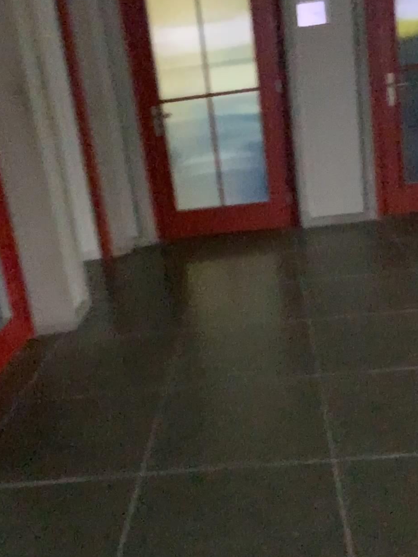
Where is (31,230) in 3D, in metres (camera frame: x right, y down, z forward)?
(-0.97, -0.26, 3.96)

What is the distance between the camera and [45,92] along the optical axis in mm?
4200

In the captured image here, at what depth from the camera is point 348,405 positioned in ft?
9.45

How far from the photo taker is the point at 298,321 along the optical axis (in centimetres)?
378

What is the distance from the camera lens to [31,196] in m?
3.92

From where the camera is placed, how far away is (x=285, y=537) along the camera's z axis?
2.18 m

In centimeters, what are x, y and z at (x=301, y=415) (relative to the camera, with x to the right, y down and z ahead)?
(37, 54, 286)

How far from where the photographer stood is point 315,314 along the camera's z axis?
3840 millimetres

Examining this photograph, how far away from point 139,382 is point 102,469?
72cm

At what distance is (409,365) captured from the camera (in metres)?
3.15

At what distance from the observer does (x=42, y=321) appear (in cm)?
410

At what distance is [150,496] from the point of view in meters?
2.46

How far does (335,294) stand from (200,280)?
0.95 meters

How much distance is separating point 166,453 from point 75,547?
560 millimetres

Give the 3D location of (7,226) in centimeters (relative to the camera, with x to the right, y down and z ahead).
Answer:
(-109, -28, 392)
